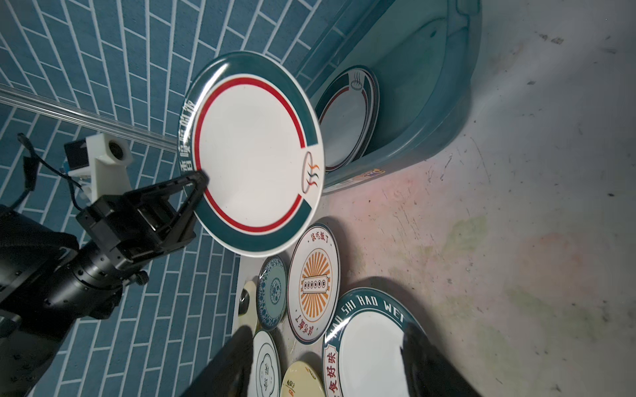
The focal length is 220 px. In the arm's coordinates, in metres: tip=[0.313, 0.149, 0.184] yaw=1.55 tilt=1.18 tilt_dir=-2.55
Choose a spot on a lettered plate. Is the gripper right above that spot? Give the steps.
Lettered plate: at (250, 138)
Spot straight below the gripper: (491, 320)
Error right in the picture: about -0.098 m
Error up in the picture: about 0.150 m
Picture right, in the arm's axes = (cos(yaw), sin(yaw)) = (cos(1.55), sin(1.55)) = (0.021, 1.000)
Picture up, in the arm's axes = (-sin(yaw), cos(yaw)) = (-1.000, 0.021)
Move = error right * picture right + error up * picture up = -0.098 * (0.021, 1.000) + 0.150 * (-1.000, 0.021) = (-0.152, -0.095) m
Goal = tip + move = (0.313, 0.149) + (-0.152, -0.095) = (0.161, 0.054) m
Distance to move = sqrt((-0.152)^2 + (-0.095)^2) = 0.179 m
Lined up (within 0.02 m)? 0.179 >= 0.02, so no
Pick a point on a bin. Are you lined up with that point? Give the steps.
Bin: at (414, 39)
Spot straight below the gripper: (491, 320)
Error right in the picture: about -0.005 m
Error up in the picture: about 0.332 m
Picture right, in the arm's axes = (cos(yaw), sin(yaw)) = (cos(1.55), sin(1.55)) = (0.021, 1.000)
Picture up, in the arm's axes = (-sin(yaw), cos(yaw)) = (-1.000, 0.021)
Move = error right * picture right + error up * picture up = -0.005 * (0.021, 1.000) + 0.332 * (-1.000, 0.021) = (-0.332, 0.002) m
Goal = tip + move = (0.313, 0.149) + (-0.332, 0.002) = (-0.019, 0.151) m
Distance to move = sqrt((-0.332)^2 + 0.002^2) = 0.332 m
Lined up (within 0.02 m)? 0.332 >= 0.02, so no
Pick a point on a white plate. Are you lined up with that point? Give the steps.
White plate: at (314, 269)
Spot straight below the gripper: (491, 320)
Error right in the picture: about -0.254 m
Error up in the picture: about 0.066 m
Picture right, in the arm's axes = (cos(yaw), sin(yaw)) = (cos(1.55), sin(1.55)) = (0.021, 1.000)
Picture up, in the arm's axes = (-sin(yaw), cos(yaw)) = (-1.000, 0.021)
Move = error right * picture right + error up * picture up = -0.254 * (0.021, 1.000) + 0.066 * (-1.000, 0.021) = (-0.071, -0.253) m
Goal = tip + move = (0.313, 0.149) + (-0.071, -0.253) = (0.242, -0.104) m
Distance to move = sqrt((-0.071)^2 + (-0.253)^2) = 0.263 m
Lined up (within 0.02 m)? 0.263 >= 0.02, so no
